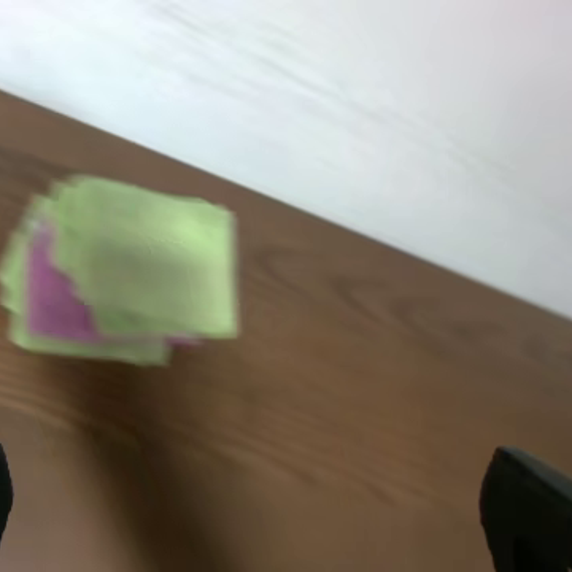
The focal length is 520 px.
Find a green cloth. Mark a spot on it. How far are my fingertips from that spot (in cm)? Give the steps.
Where the fingertips would meet: at (235, 469), depth ~ 9.5 cm
Green cloth: at (143, 248), depth ~ 43.2 cm
Forward = object depth - fingertip depth = 43.2 - 9.5 = 33.7 cm
Right of the fingertips ~ -8.0 cm
Down from the fingertips ~ -6.5 cm
Distance = sqrt(forward**2 + right**2 + down**2) = sqrt(33.7**2 + (-8.0)**2 + (-6.5)**2) = 35.2 cm
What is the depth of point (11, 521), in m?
0.392
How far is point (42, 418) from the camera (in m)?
0.437
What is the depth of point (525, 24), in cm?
51.3
